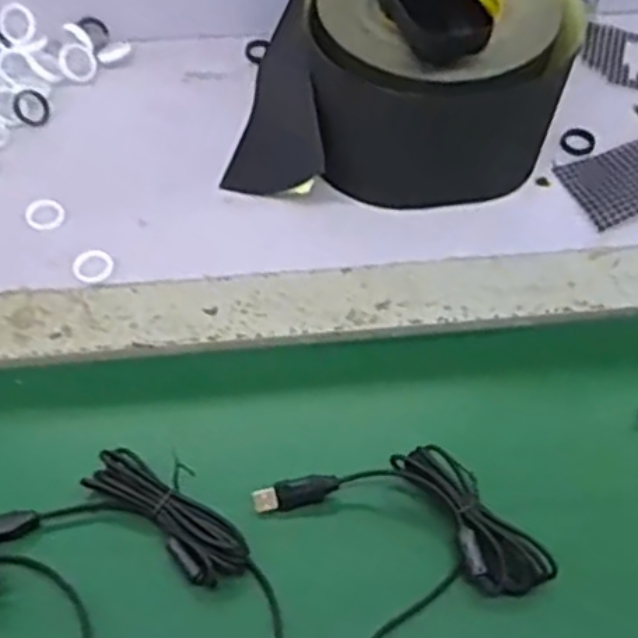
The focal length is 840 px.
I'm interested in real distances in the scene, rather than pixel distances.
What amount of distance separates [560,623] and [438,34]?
0.336 meters

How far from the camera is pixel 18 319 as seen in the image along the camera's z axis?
1.745 ft

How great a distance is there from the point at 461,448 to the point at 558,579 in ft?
0.305

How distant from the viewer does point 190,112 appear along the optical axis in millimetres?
647

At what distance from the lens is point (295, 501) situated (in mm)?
456

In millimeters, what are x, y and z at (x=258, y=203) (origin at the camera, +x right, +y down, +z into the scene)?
(-42, -78, 601)

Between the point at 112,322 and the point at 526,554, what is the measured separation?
0.937 ft

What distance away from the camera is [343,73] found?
0.554 metres

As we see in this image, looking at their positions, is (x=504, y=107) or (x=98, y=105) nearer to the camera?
(x=504, y=107)

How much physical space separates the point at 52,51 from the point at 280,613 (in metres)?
0.460

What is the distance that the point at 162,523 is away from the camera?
44.5 cm

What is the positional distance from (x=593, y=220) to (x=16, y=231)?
1.290 ft

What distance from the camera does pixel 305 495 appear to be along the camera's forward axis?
45.6 cm

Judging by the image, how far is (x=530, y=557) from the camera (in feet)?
1.416

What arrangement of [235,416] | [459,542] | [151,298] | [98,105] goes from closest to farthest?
[459,542] < [235,416] < [151,298] < [98,105]

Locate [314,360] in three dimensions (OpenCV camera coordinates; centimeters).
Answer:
(-0.3, 2.7, 52.3)

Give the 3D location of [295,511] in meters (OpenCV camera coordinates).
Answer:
(-0.012, 0.107, 0.457)

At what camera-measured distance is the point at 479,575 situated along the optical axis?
17.03 inches

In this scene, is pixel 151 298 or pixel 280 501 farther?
pixel 151 298

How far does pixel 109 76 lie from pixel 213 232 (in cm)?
16.8

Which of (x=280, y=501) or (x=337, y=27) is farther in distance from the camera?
(x=337, y=27)

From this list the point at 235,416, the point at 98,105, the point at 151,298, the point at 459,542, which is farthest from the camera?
the point at 98,105

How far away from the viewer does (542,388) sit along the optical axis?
51.6cm
